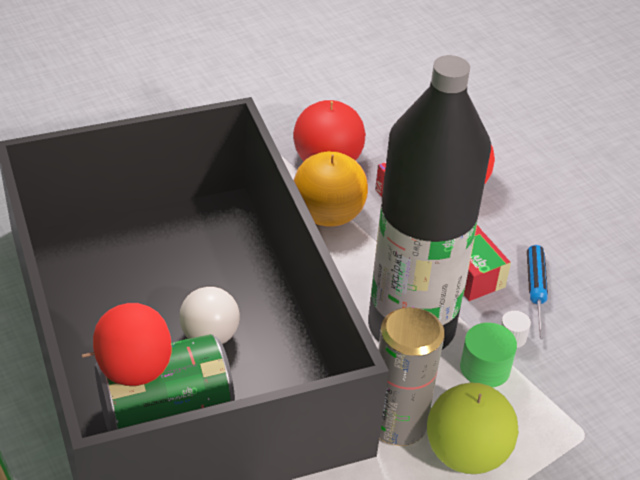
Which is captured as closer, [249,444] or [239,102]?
[249,444]

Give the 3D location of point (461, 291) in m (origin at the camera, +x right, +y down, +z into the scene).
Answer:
(0.132, 0.048, 1.125)

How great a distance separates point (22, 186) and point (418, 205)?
0.424 meters

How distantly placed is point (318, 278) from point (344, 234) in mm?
176

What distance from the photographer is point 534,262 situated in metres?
1.233

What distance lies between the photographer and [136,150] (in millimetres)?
1226

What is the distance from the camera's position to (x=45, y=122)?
4.535 feet

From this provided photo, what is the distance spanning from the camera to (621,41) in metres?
1.556

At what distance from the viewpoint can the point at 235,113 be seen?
1237mm

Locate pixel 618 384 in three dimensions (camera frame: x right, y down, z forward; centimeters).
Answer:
(28.4, 13.8, 114.7)

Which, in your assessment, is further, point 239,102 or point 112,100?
point 112,100

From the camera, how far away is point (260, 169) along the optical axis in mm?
1232

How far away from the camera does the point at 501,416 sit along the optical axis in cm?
102.6

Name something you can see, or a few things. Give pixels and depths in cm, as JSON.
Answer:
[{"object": "screwdriver", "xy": [537, 279], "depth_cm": 121.5}, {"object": "ball", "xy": [209, 314], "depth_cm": 111.2}]

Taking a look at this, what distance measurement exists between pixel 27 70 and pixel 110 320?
22.35 inches

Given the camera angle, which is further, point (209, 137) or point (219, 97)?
point (219, 97)

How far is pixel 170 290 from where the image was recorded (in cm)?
120.0

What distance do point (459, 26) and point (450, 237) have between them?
585mm
